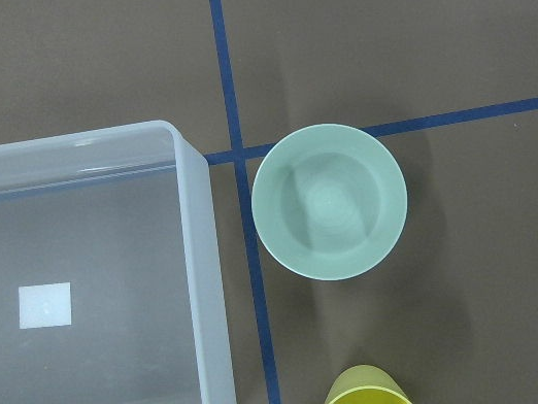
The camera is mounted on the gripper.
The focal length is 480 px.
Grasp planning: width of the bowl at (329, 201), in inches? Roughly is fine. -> approx. 5 in
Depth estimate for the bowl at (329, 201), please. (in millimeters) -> approx. 409 mm
